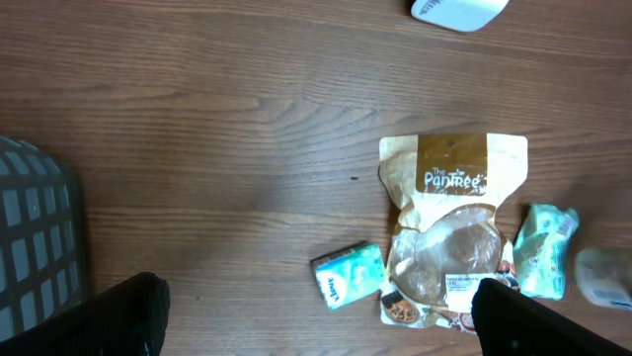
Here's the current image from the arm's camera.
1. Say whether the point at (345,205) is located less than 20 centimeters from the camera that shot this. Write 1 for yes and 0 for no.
0
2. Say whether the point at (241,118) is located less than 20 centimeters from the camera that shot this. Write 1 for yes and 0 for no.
0
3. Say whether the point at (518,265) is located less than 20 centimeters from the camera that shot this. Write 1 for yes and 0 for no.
0
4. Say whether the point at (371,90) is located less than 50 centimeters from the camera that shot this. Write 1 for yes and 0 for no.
1
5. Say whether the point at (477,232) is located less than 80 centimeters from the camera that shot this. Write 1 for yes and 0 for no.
1
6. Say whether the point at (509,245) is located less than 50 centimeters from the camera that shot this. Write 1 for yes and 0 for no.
1
